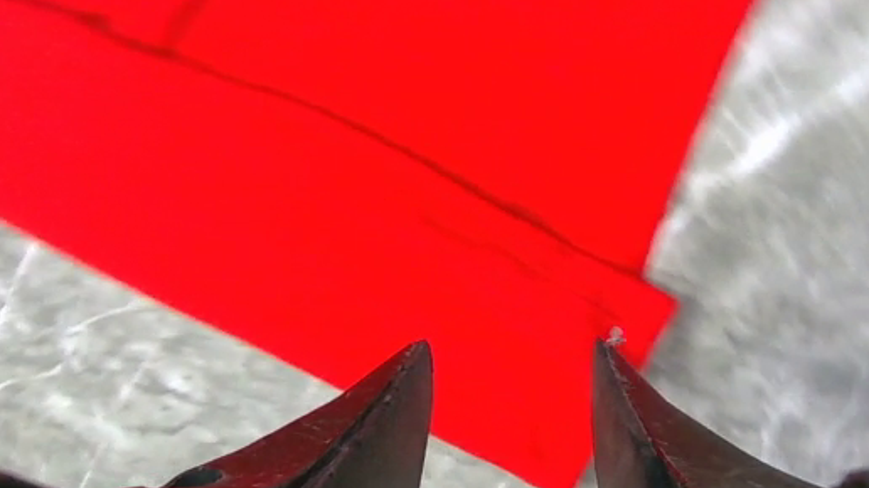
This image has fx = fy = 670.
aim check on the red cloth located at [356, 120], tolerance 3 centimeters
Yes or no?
no
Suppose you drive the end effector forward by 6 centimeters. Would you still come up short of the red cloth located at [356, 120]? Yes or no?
yes
